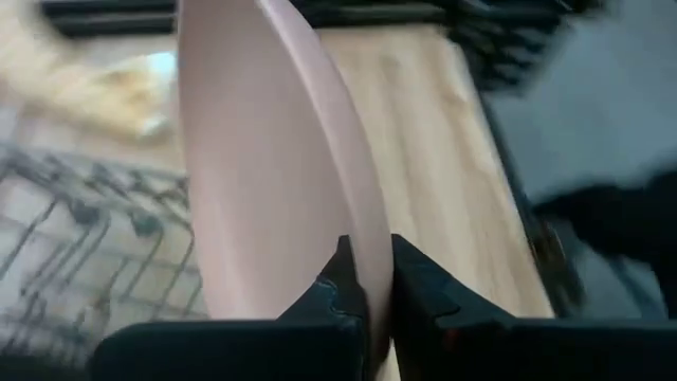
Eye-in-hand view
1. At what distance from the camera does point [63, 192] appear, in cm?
Close to 44.0 centimetres.
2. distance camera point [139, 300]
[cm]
Roughly 37.9 centimetres.
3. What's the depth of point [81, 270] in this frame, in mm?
Approximately 394 millimetres.
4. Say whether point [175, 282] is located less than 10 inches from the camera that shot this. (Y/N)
N
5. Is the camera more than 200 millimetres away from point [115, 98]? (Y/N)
Y
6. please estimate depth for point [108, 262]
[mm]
399 millimetres.
